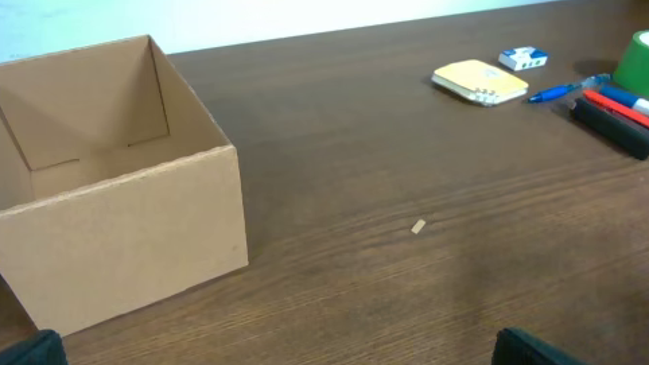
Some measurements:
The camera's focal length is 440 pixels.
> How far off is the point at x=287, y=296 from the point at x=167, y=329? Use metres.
~0.078 metres
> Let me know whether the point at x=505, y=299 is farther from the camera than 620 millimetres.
no
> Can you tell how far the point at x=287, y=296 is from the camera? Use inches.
Close to 11.3 inches.
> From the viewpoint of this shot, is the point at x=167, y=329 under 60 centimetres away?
yes
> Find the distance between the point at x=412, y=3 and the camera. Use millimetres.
It's about 712 millimetres away.
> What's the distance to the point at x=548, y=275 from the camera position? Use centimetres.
31.9 centimetres or so.
